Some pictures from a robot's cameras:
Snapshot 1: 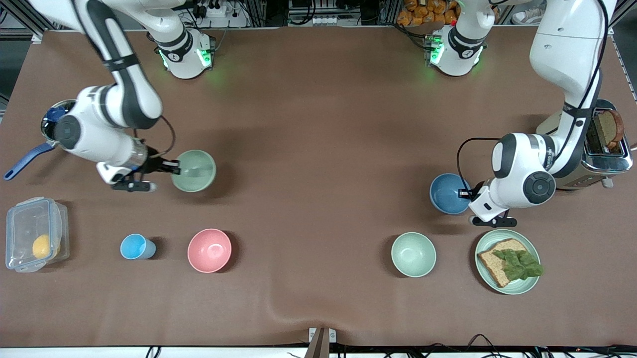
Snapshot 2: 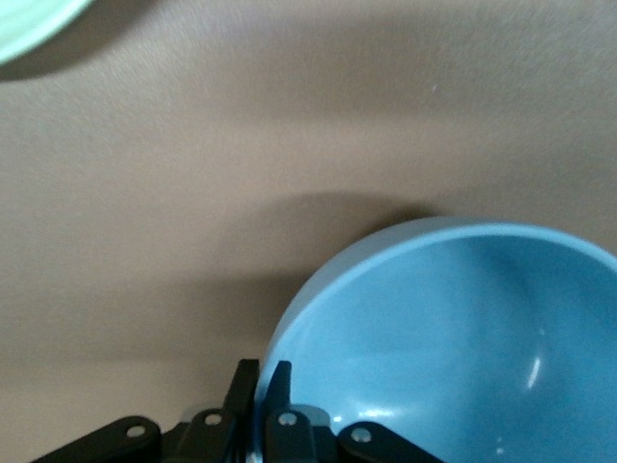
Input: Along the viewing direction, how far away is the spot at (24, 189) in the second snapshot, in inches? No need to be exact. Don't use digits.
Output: seven inches
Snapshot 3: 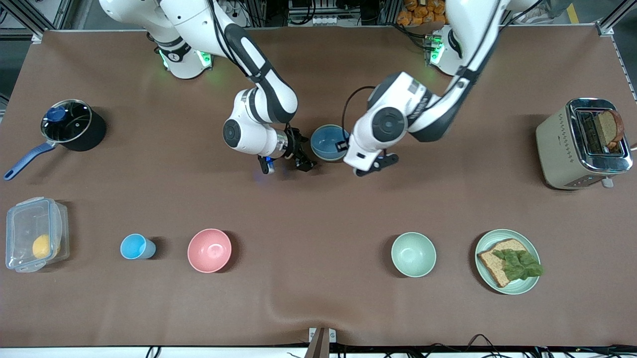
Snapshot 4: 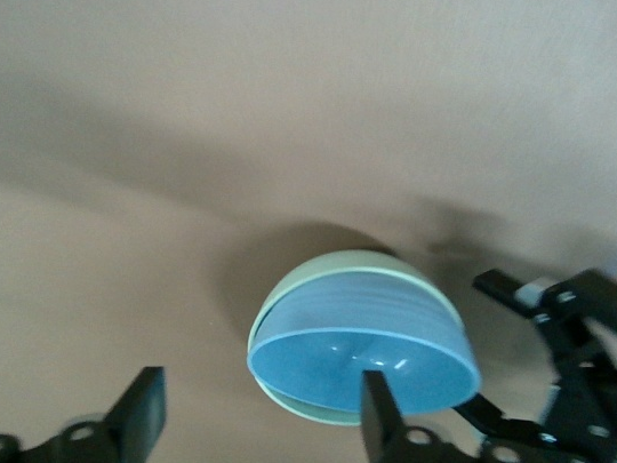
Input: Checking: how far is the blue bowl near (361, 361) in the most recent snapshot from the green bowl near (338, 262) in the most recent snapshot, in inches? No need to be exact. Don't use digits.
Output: four inches
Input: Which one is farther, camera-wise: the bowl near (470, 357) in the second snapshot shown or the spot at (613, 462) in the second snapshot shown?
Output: the bowl near (470, 357) in the second snapshot shown
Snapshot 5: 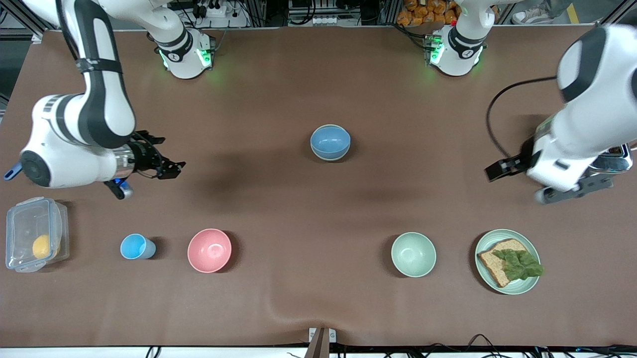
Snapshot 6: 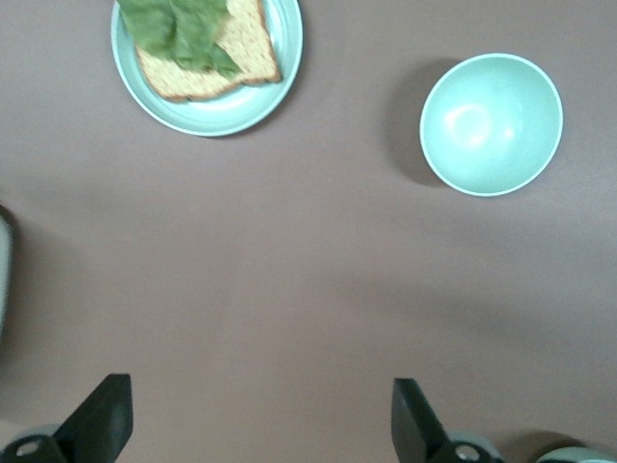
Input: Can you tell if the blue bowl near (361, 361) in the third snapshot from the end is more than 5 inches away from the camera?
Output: yes
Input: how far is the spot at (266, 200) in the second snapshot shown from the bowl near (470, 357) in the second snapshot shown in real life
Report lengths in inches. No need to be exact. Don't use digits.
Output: four inches
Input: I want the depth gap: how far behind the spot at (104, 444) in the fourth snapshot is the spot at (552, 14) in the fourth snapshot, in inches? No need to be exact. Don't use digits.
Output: five inches
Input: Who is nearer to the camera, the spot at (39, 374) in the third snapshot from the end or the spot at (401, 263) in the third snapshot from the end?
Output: the spot at (401, 263) in the third snapshot from the end
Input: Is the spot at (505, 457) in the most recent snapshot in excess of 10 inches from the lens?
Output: yes
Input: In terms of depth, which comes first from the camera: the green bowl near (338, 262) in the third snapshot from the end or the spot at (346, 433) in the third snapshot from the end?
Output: the green bowl near (338, 262) in the third snapshot from the end
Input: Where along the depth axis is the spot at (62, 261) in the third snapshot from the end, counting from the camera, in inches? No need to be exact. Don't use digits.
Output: twelve inches
